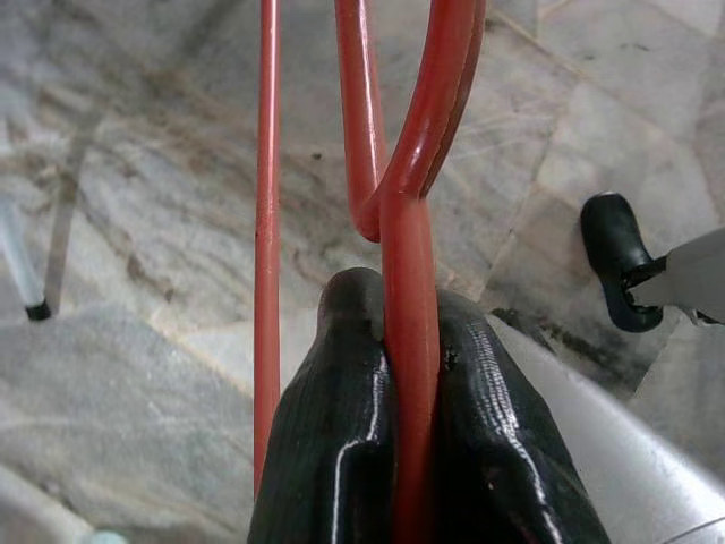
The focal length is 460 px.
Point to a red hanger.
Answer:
(408, 283)

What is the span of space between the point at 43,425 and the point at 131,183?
1.238ft

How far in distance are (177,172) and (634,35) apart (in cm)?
64.9

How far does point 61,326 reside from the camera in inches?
25.42

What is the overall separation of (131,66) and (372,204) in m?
0.687

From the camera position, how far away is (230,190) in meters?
0.629

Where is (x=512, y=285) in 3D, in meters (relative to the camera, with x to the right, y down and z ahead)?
(0.203, 0.015, 0.635)

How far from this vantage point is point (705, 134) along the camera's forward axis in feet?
2.022

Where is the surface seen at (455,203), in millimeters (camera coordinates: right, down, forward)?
(122, -97, 625)

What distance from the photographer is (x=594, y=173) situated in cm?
62.2

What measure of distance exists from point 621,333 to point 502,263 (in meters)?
0.198

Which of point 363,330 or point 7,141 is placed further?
point 7,141

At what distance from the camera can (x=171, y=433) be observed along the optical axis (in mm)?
657

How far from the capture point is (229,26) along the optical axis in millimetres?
609

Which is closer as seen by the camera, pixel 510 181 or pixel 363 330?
pixel 363 330

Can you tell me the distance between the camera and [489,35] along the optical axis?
60.7cm

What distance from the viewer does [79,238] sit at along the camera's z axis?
0.636 metres
